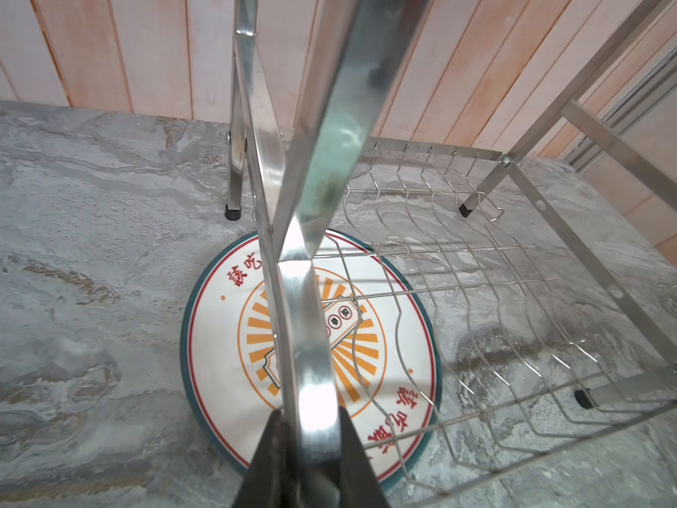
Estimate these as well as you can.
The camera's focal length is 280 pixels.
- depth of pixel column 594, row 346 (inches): 13.3
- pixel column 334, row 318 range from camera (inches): 9.3
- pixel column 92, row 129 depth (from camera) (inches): 11.0
